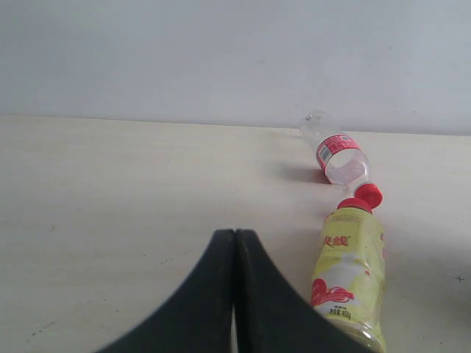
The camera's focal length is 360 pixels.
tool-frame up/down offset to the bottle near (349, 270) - down by 12.5 cm
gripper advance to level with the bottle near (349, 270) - 15.7 cm
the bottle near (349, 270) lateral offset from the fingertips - right by 9.6 cm
